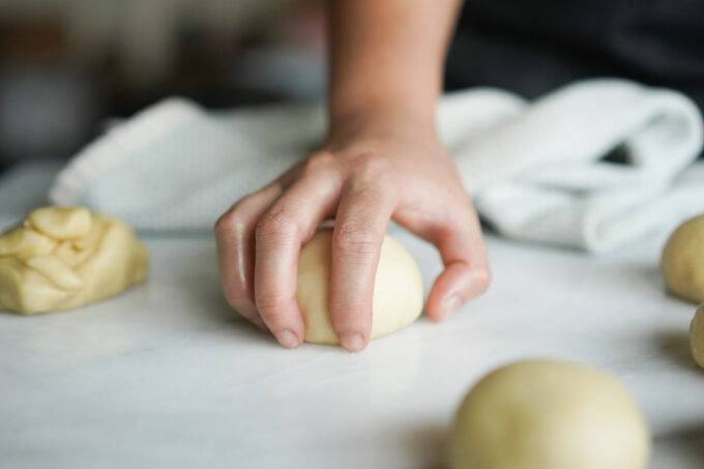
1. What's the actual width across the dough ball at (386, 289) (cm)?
5.2
